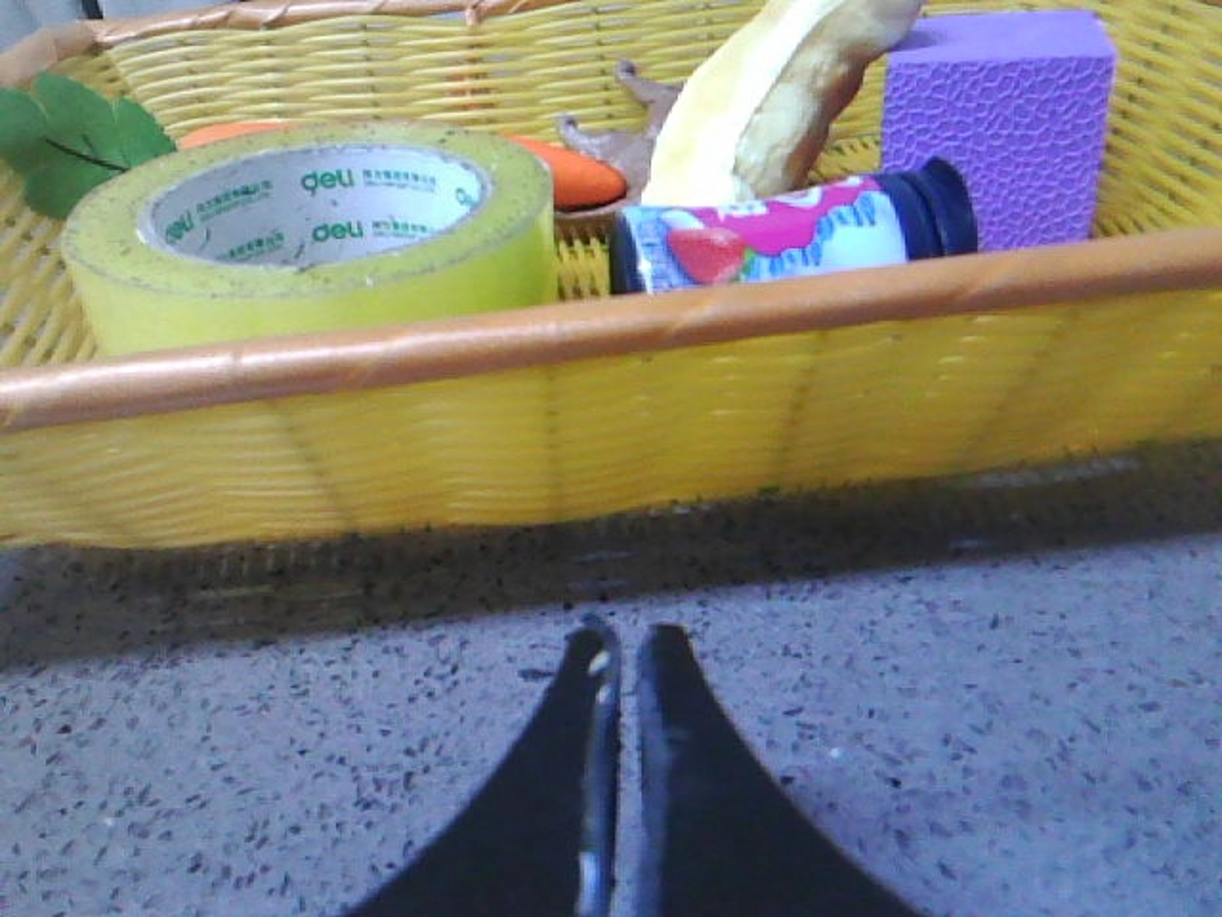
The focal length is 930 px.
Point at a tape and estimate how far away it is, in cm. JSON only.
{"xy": [312, 228], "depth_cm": 26.6}
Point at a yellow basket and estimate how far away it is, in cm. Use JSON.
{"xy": [583, 405], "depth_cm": 16.0}
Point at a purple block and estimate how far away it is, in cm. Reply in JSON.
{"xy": [999, 94], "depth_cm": 26.0}
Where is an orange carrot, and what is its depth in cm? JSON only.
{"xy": [583, 180], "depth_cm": 31.8}
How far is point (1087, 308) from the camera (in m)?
0.152
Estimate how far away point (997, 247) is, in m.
0.282
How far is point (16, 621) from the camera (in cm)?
19.4
